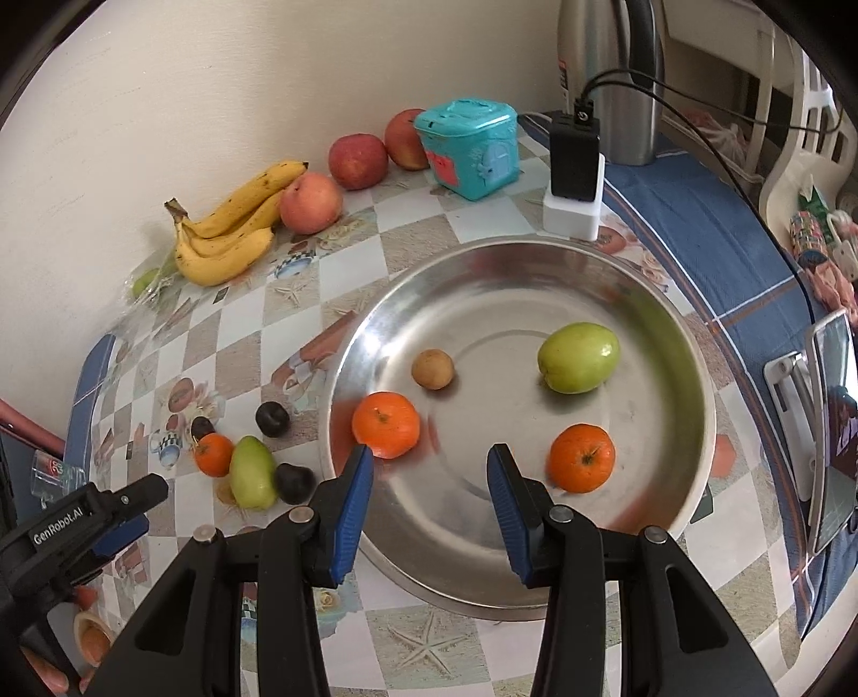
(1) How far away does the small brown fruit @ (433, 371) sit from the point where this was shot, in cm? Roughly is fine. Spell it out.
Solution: Twenty centimetres
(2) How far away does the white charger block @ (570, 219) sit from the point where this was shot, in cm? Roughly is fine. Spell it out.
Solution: Twenty-three centimetres
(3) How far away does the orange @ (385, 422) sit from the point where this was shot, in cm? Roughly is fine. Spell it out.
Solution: Eighteen centimetres
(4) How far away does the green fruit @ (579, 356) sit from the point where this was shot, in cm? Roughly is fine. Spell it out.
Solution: Sixteen centimetres
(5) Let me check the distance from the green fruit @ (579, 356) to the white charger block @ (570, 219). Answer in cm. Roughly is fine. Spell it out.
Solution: Fourteen centimetres
